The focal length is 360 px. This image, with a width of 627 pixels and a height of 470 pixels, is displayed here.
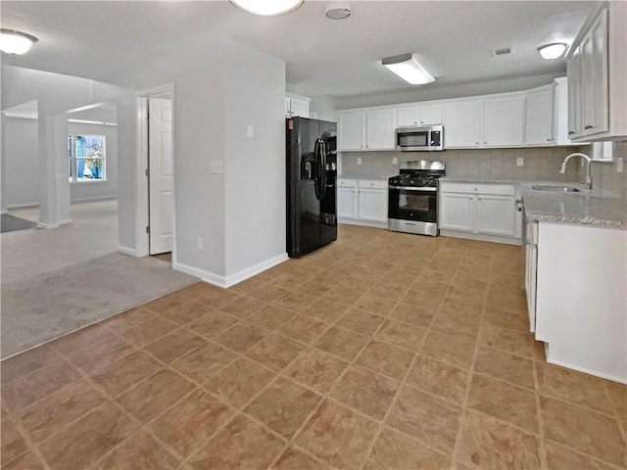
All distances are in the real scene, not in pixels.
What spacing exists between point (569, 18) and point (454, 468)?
3.51 meters

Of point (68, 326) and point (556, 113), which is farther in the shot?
point (556, 113)

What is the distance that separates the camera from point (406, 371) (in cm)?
210

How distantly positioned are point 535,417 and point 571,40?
3.59 metres

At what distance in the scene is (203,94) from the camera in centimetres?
346

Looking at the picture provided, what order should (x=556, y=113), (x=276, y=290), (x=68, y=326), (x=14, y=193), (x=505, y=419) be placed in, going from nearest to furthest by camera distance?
(x=505, y=419) → (x=68, y=326) → (x=276, y=290) → (x=556, y=113) → (x=14, y=193)

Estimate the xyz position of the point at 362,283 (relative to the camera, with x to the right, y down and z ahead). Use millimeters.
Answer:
(502, 492, 3611)

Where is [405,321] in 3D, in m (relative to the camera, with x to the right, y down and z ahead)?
(0.71, 0.67, 2.75)

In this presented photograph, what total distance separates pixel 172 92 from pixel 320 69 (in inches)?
72.7

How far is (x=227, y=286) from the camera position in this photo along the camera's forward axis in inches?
139

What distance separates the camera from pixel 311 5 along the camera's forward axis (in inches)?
105

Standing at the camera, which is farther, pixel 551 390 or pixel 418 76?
pixel 418 76

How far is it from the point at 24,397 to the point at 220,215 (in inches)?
79.1

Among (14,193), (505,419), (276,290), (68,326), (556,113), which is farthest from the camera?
(14,193)

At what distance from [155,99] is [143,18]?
1578 millimetres

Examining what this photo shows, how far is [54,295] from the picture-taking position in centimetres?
324

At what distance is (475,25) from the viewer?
10.3 feet

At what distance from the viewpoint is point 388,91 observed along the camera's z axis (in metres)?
6.16

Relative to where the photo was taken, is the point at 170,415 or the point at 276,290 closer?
the point at 170,415

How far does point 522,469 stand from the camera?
1418mm

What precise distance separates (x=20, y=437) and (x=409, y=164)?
597 centimetres

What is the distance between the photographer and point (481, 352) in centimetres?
232

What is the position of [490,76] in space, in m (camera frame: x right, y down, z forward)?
(2.52, -2.25, 5.07)
